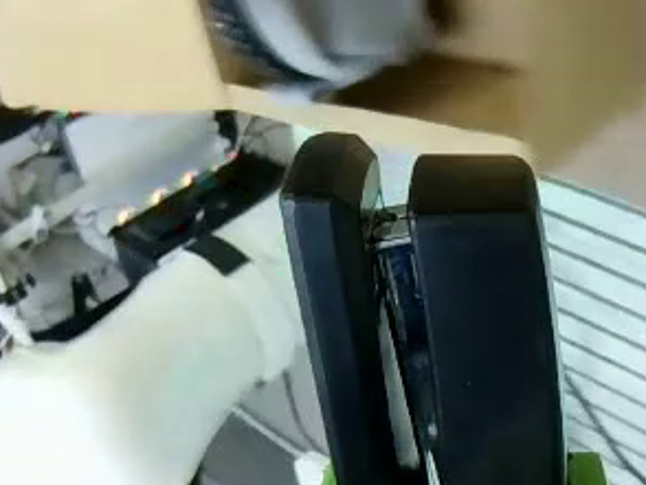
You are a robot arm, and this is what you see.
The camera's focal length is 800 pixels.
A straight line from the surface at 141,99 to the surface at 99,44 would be 4 cm long.
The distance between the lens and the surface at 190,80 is 39 cm.
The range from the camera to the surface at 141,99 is 42 cm.
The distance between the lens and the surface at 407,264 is 11 cm.
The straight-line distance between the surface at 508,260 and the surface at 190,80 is 31 cm.
